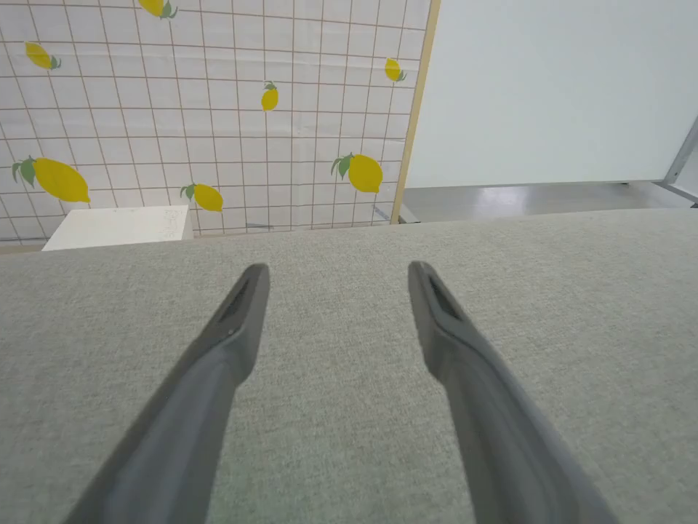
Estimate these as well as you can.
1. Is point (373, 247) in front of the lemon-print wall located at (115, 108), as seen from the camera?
yes
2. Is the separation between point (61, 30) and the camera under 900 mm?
yes
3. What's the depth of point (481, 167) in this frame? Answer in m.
1.08 m
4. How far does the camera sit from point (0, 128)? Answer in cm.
53 cm
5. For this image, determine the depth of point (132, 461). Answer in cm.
5 cm
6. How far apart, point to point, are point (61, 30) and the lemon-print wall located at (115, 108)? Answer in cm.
13 cm
